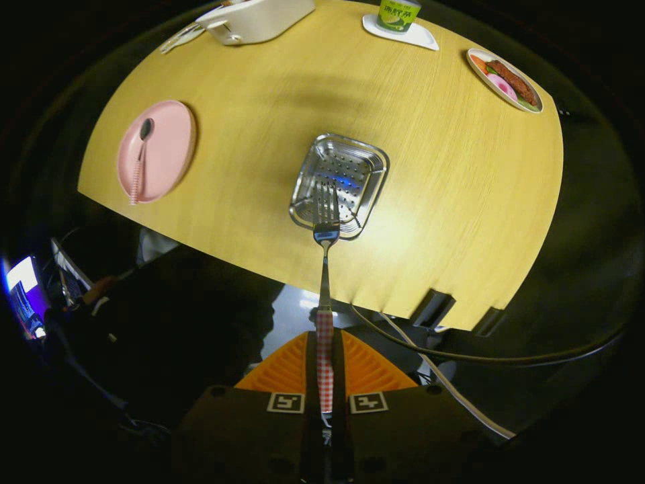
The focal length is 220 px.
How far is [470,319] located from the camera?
13.30 inches

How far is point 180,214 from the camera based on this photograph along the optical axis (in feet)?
1.03

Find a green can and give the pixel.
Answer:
(400,13)

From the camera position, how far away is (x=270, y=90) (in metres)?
0.25

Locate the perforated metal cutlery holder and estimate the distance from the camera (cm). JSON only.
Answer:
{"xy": [341, 185], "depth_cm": 27.4}

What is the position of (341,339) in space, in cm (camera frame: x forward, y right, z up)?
(12.2, 1.2, -6.8)

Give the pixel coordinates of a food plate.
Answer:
(504, 78)

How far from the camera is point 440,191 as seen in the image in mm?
274

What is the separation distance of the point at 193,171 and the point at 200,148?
43 mm

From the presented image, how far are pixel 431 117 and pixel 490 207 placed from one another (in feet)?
0.60

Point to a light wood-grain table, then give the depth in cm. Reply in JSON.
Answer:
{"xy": [443, 188], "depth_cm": 27.2}

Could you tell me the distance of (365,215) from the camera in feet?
0.93

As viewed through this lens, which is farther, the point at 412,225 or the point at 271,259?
the point at 271,259

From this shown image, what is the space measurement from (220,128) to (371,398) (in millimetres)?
385

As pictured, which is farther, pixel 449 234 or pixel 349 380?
pixel 449 234

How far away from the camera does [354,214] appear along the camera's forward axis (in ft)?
0.93

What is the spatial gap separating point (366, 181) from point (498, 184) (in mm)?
225

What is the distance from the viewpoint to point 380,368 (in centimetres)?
8.8

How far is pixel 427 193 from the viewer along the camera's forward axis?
0.908 ft

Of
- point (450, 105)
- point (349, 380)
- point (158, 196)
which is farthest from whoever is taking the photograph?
point (158, 196)

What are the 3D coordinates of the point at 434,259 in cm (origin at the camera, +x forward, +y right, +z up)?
(30.4, 17.0, -3.0)

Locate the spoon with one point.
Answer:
(140, 161)

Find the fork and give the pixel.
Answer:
(325, 269)
